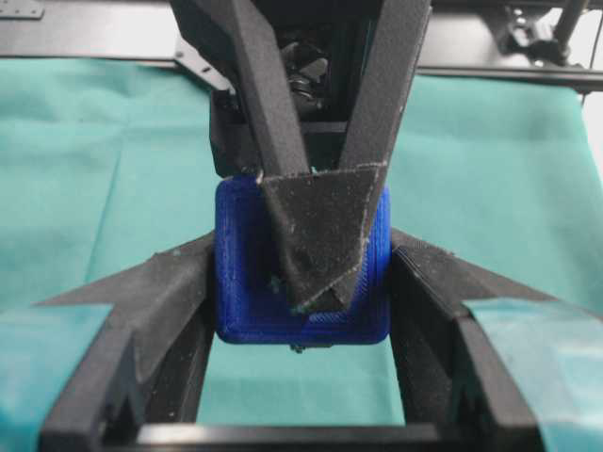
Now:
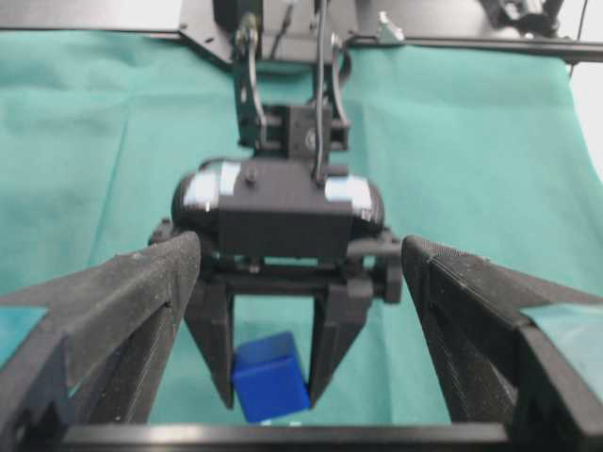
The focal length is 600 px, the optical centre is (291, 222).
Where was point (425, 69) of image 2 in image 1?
[431, 100]
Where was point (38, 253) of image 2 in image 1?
[23, 301]
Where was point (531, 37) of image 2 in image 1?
[541, 65]
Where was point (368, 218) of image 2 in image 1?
moved
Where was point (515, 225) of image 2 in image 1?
[526, 270]
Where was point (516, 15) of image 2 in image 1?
[526, 42]
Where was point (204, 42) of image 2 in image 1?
[201, 72]
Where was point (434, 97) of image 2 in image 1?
[440, 130]
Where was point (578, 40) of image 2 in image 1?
[590, 68]
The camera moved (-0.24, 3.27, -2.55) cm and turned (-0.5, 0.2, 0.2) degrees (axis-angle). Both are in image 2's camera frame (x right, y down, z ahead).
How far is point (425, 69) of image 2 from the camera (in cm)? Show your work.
Match in image 1: (431, 100)
Lens distortion: small
Without the rotation = (431, 100) rotated by (0.5, -0.2, -0.2) degrees = (429, 94)
Shift in y = 94 - 69 = 25 px
Pixels from centre = 94 - 222 = -128 px
Depth = (focal length × move down - pixels from centre × move ahead) / shift = (600 × 3.27 - (-128) × (-2.55)) / 25 = (1962 - 326.4) / 25 = 1635.6 / 25 = 65.4 cm
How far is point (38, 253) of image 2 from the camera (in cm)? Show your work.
Match in image 1: (23, 301)
Lens distortion: small
Without the rotation = (23, 301) rotated by (0.5, -0.2, -0.2) degrees = (21, 297)
Shift in y = 297 - 253 = 44 px
Pixels from centre = 297 - 222 = 75 px
Depth = (focal length × move down - pixels from centre × move ahead) / shift = (600 × 3.27 - 75 × (-2.55)) / 44 = (1962 - (-191.25)) / 44 = 2153.25 / 44 = 48.9 cm
